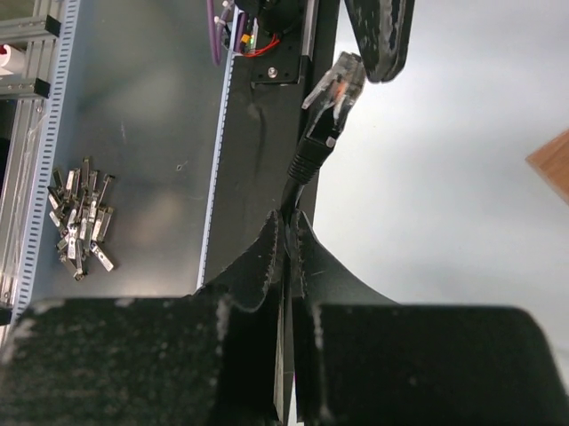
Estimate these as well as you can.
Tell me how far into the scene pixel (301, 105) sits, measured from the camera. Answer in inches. 19.9 in.
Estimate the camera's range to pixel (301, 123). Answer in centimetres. 50.4 cm.
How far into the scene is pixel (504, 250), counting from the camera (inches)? 15.8 in.
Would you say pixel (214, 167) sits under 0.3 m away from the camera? Nope.
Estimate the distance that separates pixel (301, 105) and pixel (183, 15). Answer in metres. 0.307 m.
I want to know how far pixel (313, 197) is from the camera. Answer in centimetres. 49.0 cm.
